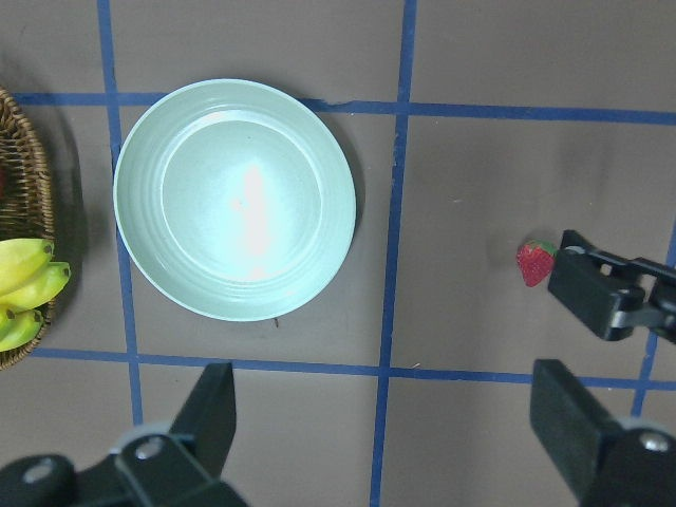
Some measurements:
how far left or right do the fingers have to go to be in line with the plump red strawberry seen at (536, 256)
13.7 cm to the right
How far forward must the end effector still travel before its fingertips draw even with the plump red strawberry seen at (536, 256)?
24.6 cm
